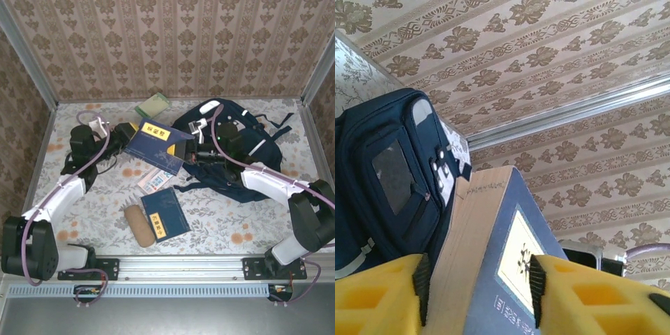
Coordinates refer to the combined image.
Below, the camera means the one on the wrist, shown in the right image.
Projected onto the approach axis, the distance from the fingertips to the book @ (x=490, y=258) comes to 0.6 cm.
